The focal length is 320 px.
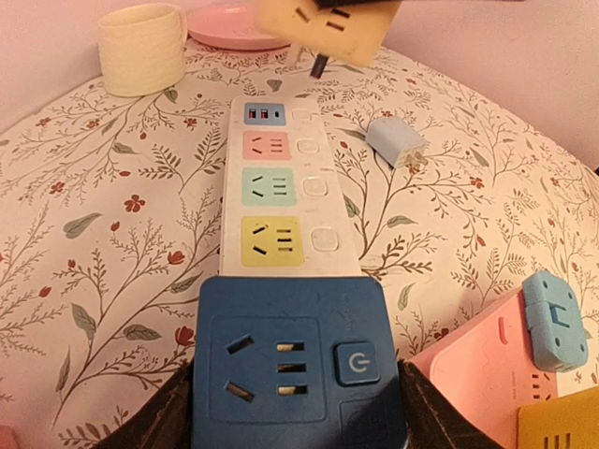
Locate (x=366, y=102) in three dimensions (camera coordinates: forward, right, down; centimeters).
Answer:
(35.0, 8.2, -13.7)

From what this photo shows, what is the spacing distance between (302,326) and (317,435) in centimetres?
3.1

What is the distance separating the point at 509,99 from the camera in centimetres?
45.0

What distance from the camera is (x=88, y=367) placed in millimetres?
142

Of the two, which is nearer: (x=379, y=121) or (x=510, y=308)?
(x=510, y=308)

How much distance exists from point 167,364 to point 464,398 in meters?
0.154

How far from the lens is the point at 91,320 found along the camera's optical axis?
159mm

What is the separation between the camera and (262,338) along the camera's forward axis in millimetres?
84

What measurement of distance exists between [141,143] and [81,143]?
66 millimetres

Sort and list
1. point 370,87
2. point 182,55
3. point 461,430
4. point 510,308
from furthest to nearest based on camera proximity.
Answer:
point 370,87
point 182,55
point 510,308
point 461,430

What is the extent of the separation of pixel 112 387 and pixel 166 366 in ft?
0.113

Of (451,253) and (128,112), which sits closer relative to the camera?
(451,253)

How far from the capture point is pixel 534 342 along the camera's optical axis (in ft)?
0.468

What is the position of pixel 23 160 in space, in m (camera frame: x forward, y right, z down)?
(0.229, -0.266, -0.058)

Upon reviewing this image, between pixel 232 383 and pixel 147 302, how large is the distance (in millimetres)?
122

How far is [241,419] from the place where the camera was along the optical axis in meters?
0.070

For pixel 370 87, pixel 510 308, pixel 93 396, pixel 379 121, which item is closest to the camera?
pixel 93 396

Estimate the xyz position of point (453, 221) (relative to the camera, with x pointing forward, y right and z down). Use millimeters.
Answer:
(249, 133, 1)

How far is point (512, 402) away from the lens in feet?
0.400

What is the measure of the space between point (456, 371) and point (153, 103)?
34.5cm

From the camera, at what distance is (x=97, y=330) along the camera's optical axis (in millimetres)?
156

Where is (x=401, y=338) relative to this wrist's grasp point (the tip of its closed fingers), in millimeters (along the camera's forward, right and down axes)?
(88, 65, 21)

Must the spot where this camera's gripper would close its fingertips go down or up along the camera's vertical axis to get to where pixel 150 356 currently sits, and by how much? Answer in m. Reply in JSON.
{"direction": "down", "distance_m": 0.024}

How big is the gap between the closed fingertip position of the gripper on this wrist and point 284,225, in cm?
10.3

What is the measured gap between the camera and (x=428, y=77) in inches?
17.36

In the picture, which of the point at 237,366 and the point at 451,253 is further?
the point at 451,253

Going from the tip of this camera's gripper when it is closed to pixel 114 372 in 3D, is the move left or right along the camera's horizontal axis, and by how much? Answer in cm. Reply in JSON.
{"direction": "left", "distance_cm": 10.2}
